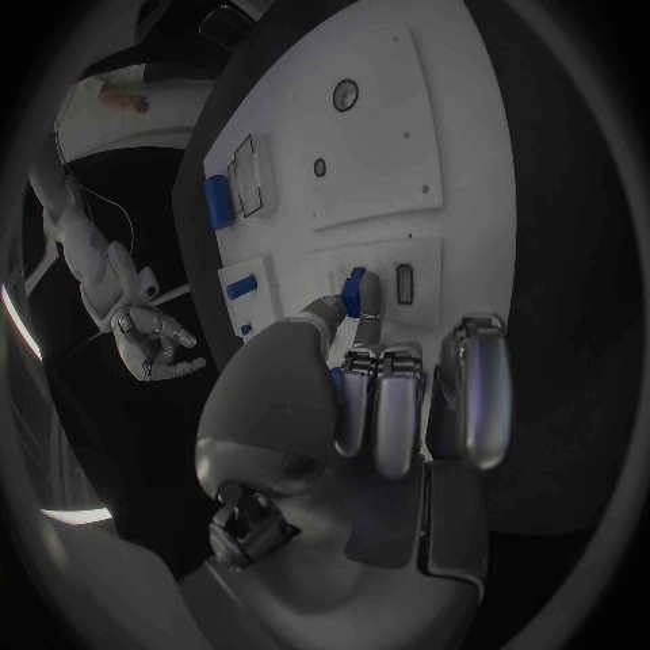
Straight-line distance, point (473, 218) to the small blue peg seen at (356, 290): 4 in.
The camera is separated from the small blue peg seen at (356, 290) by 5 in.
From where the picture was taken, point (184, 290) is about 40 in away.
